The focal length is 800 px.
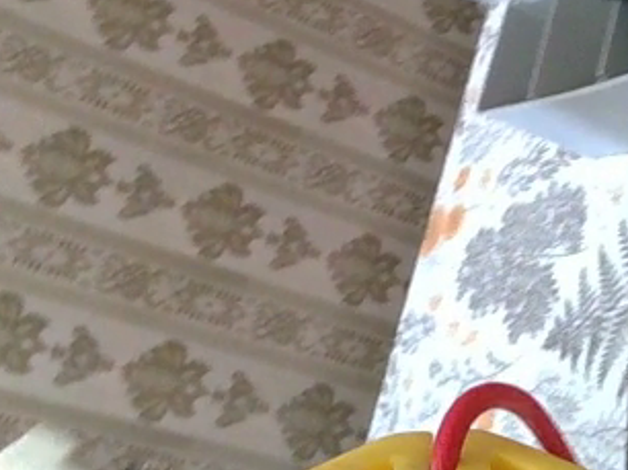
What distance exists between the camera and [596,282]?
0.429 metres

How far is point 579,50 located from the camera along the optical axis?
398 millimetres

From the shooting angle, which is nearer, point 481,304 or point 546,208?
point 546,208

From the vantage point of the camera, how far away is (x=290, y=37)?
29.10 inches

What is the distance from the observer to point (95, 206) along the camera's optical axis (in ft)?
2.275

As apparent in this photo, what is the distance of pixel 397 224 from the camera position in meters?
0.761

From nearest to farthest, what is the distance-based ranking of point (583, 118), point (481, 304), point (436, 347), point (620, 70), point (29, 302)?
point (620, 70)
point (583, 118)
point (481, 304)
point (436, 347)
point (29, 302)

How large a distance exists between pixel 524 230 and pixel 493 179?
81 millimetres

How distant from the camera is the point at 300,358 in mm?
735

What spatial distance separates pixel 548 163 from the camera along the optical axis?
52.1 centimetres

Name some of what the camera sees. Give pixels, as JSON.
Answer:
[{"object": "red cable", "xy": [479, 395]}]

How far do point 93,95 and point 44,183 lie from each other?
0.271ft

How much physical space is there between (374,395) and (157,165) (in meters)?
0.284

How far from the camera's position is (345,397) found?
745 millimetres

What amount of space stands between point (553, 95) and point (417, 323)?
11.11 inches

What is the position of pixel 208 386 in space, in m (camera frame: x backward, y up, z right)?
(-0.714, -0.128, -0.087)

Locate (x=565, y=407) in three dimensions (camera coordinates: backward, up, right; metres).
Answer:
(-0.422, -0.092, 0.134)

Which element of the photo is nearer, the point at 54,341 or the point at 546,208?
the point at 546,208
